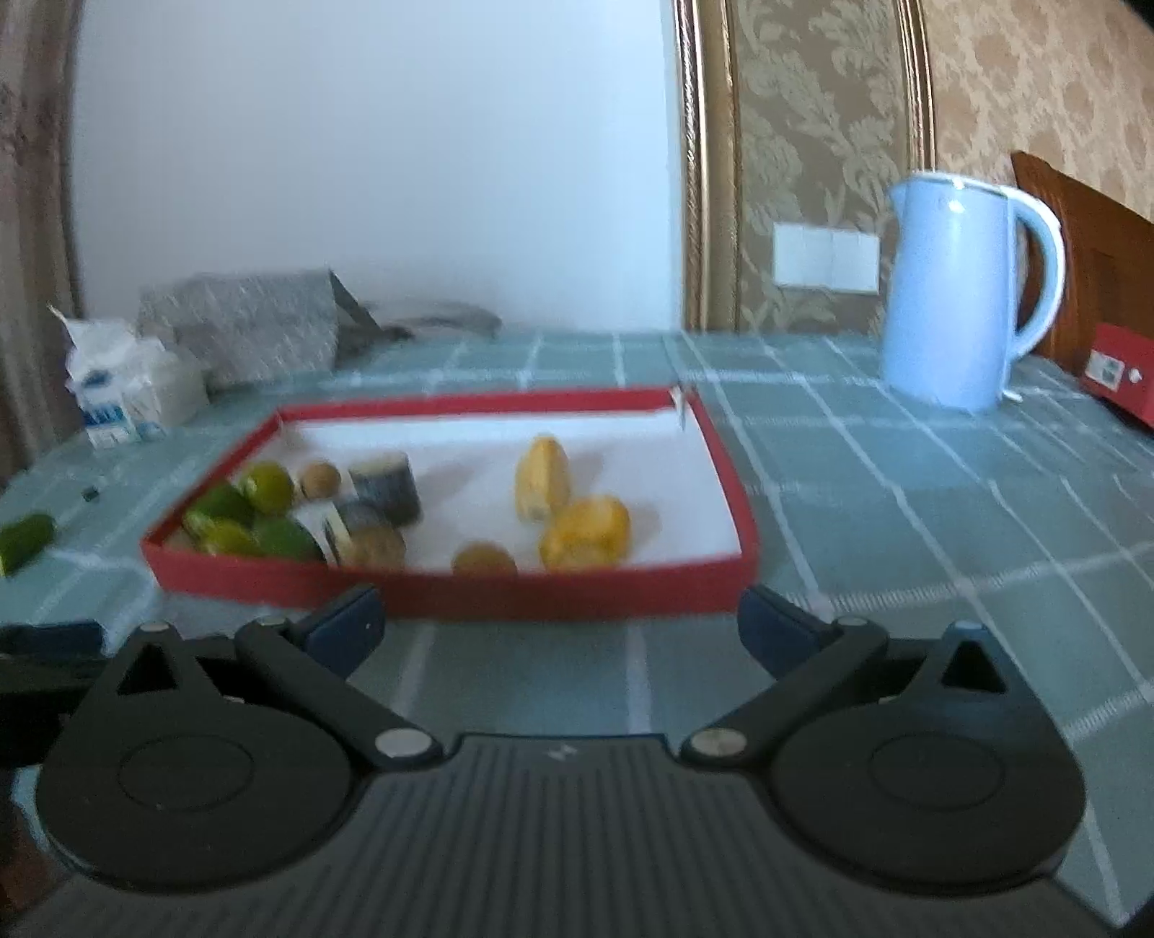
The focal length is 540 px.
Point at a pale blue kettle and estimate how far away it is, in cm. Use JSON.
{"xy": [951, 337], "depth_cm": 42.0}
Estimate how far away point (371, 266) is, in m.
0.807
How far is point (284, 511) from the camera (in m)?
0.306
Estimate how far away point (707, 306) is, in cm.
71.8
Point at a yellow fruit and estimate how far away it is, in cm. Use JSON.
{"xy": [586, 535], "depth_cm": 25.0}
